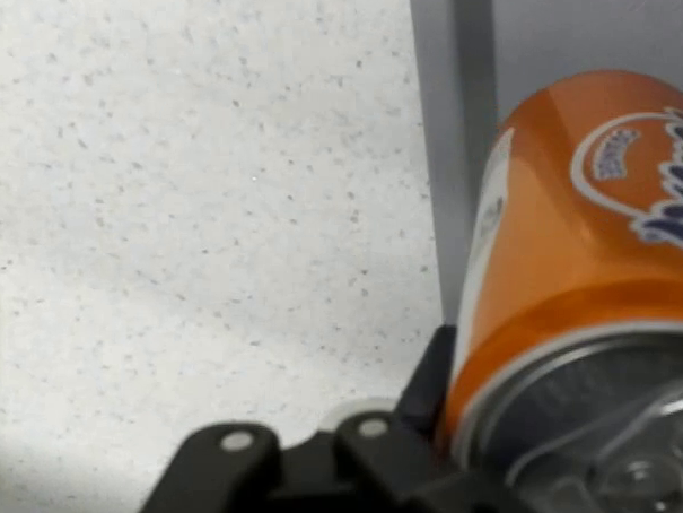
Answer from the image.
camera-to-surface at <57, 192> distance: 303 millimeters
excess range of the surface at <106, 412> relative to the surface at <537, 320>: 239 millimeters
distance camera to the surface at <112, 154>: 289 millimeters
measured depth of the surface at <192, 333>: 322 millimeters
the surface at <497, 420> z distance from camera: 121 millimeters
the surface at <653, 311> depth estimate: 110 millimeters
